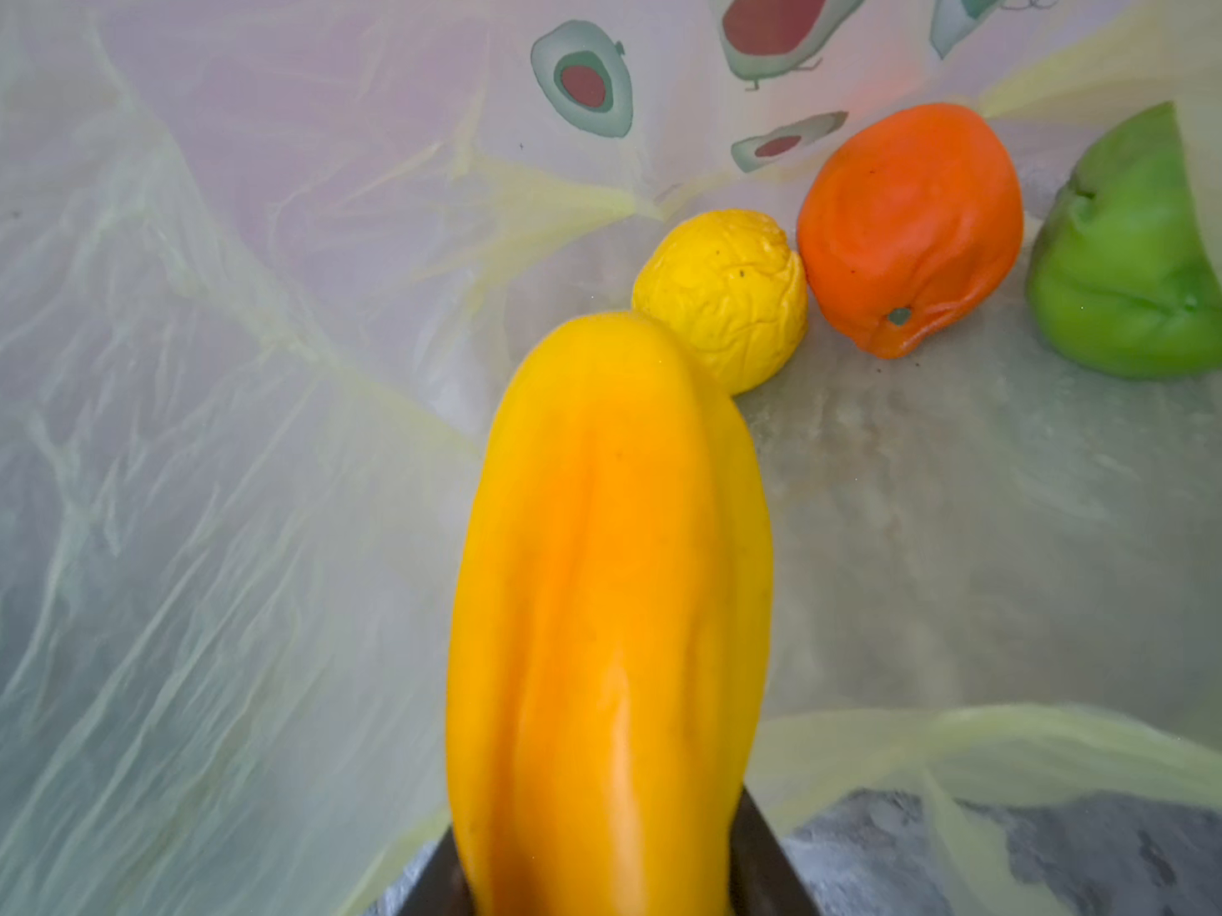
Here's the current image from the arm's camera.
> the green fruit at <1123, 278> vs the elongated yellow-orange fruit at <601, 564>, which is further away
The green fruit
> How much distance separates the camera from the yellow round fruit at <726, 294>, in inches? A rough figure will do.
8 inches
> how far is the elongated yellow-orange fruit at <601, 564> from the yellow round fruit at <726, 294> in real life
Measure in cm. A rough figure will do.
16 centimetres
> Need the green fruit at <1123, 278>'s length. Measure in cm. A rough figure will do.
7 centimetres
